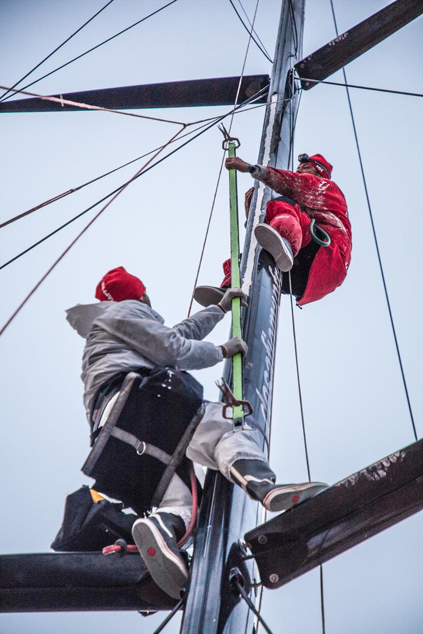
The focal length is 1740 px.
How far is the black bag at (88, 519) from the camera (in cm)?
589.8
